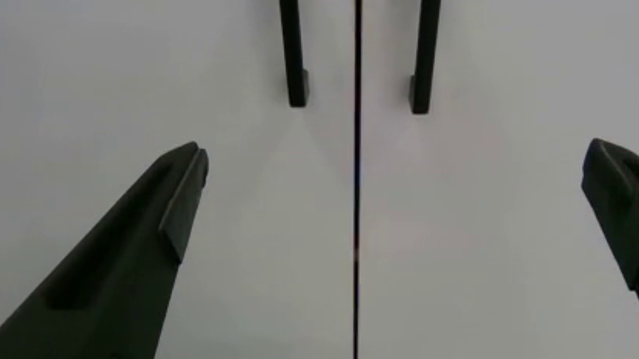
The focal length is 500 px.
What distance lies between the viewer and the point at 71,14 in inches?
12.59

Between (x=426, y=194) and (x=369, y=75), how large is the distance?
115mm

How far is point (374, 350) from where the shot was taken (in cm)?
54.7

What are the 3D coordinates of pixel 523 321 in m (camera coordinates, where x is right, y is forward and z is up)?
(0.207, 0.498, -0.145)

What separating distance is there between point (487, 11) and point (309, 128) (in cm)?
14.4

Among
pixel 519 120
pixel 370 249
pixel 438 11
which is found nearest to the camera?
pixel 438 11

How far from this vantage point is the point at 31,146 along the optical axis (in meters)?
0.389

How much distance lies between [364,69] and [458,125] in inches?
3.17

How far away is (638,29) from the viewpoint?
299mm

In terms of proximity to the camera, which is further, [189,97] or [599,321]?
[599,321]

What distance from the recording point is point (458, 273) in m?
0.457

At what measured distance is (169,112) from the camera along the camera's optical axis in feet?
1.187

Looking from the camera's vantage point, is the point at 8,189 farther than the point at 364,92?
Yes

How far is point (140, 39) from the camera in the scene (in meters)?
0.328

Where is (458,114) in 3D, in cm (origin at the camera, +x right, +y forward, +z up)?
(9.8, 34.8, 4.6)

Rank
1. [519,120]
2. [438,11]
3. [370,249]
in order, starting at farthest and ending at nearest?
[370,249]
[519,120]
[438,11]

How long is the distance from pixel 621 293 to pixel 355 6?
14.95 inches

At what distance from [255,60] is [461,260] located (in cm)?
25.4

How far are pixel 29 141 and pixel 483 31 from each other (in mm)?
331

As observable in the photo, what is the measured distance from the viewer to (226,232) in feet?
1.435

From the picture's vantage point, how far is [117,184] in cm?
40.8

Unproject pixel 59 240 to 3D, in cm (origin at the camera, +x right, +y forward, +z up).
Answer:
(-22.4, 45.5, -5.2)
